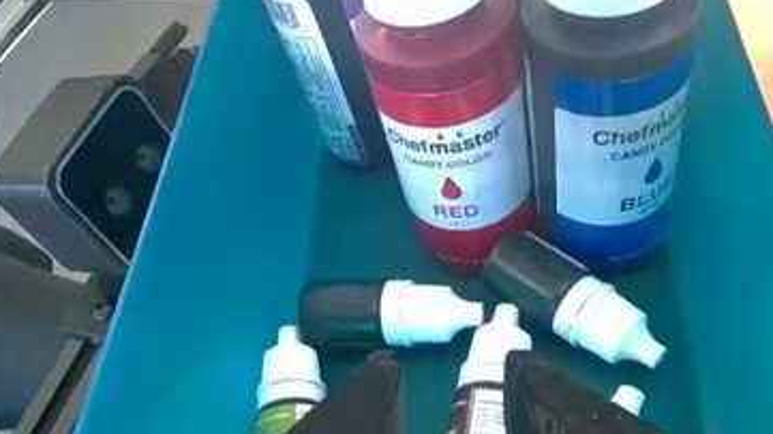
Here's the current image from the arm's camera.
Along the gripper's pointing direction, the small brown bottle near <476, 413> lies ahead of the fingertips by 39 millimeters.
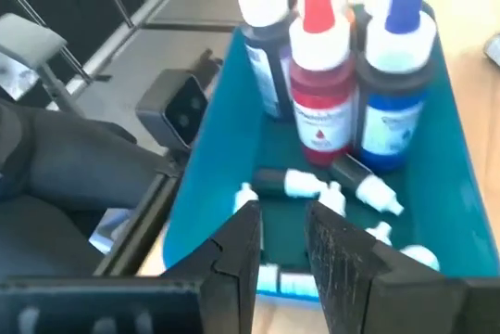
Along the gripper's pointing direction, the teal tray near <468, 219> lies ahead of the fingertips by 8 millimeters.
